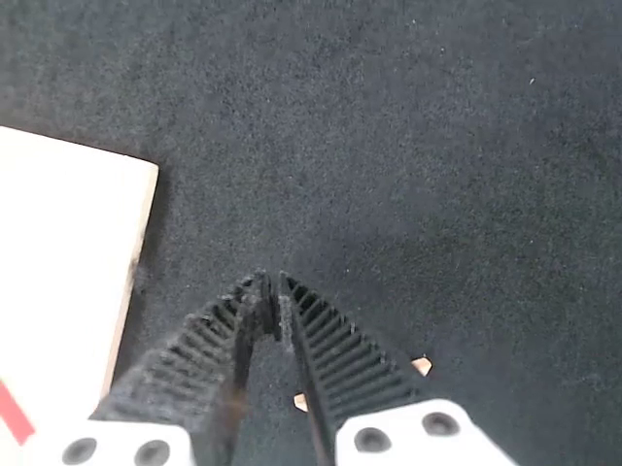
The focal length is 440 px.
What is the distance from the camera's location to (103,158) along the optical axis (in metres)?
0.151

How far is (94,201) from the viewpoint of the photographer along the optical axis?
151mm

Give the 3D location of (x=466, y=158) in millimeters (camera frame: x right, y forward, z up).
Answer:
(58, 159, 24)

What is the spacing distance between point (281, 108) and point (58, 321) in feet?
0.346

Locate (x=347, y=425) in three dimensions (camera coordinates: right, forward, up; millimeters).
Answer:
(7, 78, -35)

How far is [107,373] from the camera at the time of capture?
5.89 inches

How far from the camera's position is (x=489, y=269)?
0.159 m

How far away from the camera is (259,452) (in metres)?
0.154

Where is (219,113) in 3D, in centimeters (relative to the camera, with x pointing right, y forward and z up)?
(-3.0, 15.5, 4.0)

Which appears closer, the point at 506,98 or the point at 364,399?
the point at 364,399

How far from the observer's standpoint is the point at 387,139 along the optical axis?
15.8cm

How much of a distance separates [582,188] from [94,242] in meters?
0.174

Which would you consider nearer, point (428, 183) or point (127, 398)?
point (127, 398)

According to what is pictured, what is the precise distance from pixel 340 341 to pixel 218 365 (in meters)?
0.028

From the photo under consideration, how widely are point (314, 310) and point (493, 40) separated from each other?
120 millimetres

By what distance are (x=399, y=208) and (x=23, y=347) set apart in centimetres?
13.8

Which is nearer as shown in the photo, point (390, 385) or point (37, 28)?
point (390, 385)

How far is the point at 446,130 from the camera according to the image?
15.9 centimetres

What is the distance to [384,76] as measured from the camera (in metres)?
0.158

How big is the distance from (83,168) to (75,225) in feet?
0.064

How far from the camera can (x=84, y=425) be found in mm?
79

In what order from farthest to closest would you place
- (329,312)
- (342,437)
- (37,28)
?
(37,28) > (329,312) > (342,437)

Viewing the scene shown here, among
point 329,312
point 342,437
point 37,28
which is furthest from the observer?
point 37,28
